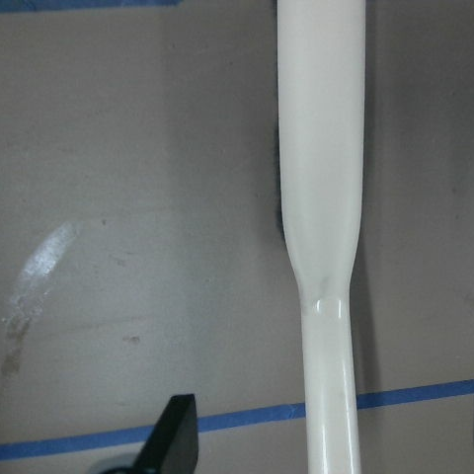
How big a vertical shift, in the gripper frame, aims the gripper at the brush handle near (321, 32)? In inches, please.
5.6 inches up

